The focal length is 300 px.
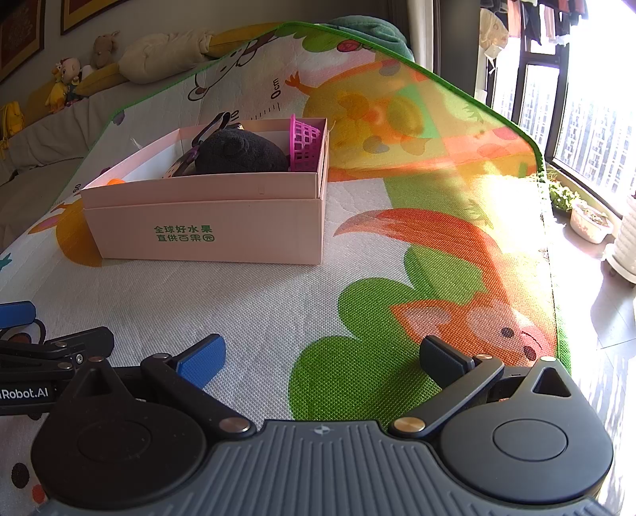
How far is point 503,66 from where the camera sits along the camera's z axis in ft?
7.37

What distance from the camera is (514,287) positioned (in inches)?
7.27

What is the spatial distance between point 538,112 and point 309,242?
3.09m

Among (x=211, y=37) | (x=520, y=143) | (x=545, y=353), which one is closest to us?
(x=545, y=353)

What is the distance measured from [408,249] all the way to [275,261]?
0.10 metres

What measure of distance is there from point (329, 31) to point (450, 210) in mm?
437

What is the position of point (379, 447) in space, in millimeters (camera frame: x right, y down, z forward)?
(11, 35, 49)

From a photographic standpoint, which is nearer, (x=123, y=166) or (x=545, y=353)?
(x=545, y=353)

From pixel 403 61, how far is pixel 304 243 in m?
0.38

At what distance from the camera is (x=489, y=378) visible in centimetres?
7.2

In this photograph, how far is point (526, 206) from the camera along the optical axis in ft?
0.85

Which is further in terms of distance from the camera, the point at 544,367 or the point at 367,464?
the point at 544,367

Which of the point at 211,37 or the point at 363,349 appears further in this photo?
the point at 211,37

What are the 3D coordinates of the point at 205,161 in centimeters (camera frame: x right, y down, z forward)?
(-10.0, -9.2, 22.9)

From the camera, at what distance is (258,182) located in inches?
6.69

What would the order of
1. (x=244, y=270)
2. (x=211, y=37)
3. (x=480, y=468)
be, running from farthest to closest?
1. (x=211, y=37)
2. (x=244, y=270)
3. (x=480, y=468)

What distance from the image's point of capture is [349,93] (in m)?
0.40

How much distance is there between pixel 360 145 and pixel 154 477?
0.40 meters

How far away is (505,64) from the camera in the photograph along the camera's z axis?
2.19 meters

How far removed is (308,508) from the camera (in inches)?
1.36

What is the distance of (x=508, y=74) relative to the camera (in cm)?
219.1

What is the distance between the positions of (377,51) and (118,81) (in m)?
1.15

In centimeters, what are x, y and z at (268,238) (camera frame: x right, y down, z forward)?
(-3.5, -1.9, 19.2)
